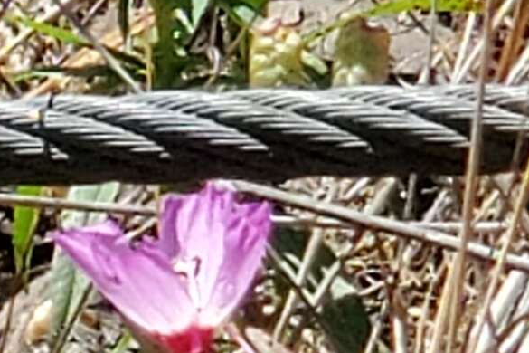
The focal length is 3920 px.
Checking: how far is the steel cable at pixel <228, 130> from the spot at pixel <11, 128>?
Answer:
About 4.0 cm
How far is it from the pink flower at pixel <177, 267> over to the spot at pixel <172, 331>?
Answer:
About 1.5 cm
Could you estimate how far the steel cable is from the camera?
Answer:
About 65.7 cm
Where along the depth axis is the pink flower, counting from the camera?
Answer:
About 59.7 cm
